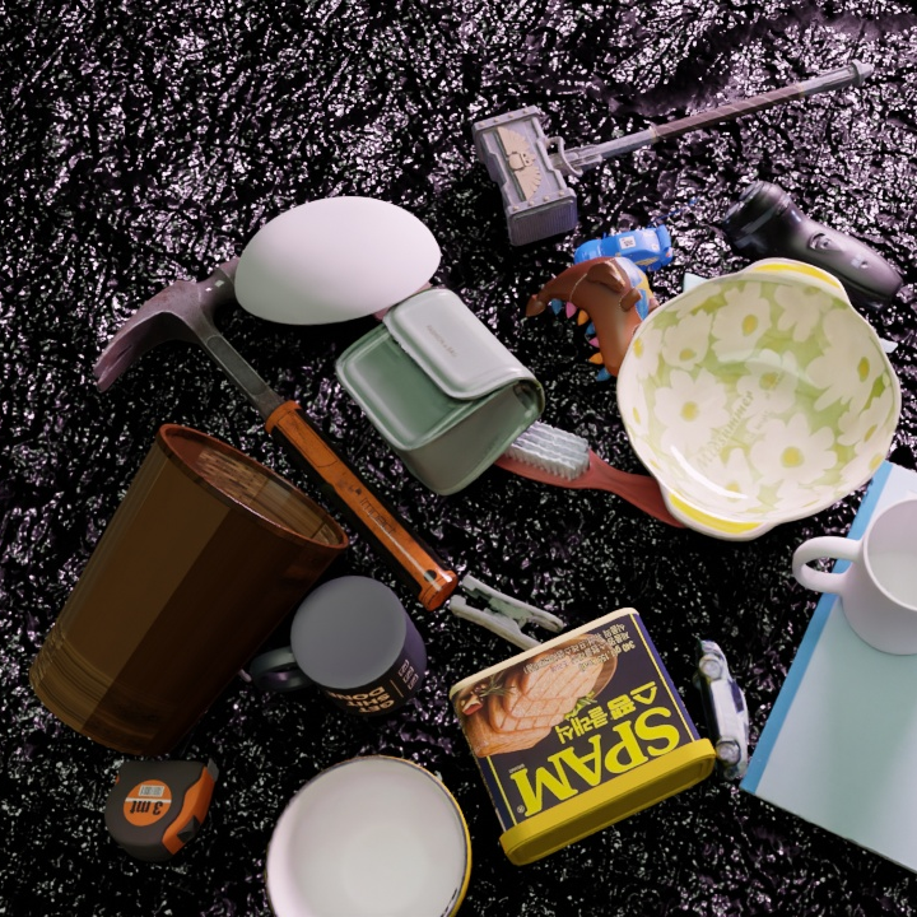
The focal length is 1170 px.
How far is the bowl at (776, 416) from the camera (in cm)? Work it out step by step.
Endpoints: (638, 457), (878, 337)
True size ≈ 18.7 cm
Apparent size = sqrt((878 - 638)^2 + (457 - 337)^2) = 268 px
Distance from the camera = focal length * true size / apparent size = 1170 * 18.7 / 268 = 81.6 cm
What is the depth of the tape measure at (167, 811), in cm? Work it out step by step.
Endpoints: (104, 811), (208, 811)
True size ≈ 6.5 cm
Apparent size = 208 - 104 = 104 px
Distance from the camera = focal length * true size / apparent size = 1170 * 6.5 / 104 = 73.1 cm
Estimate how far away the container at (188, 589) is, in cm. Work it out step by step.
Endpoints: (265, 466), (109, 748)
True size ≈ 20.0 cm
Apparent size = sqrt((265 - 109)^2 + (748 - 466)^2) = 322 px
Distance from the camera = focal length * true size / apparent size = 1170 * 20.0 / 322 = 72.7 cm
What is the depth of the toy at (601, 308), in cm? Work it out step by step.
Endpoints: (530, 298), (623, 362)
True size ≈ 8.3 cm
Apparent size = sqrt((623 - 530)^2 + (362 - 298)^2) = 113 px
Distance from the camera = focal length * true size / apparent size = 1170 * 8.3 / 113 = 85.9 cm
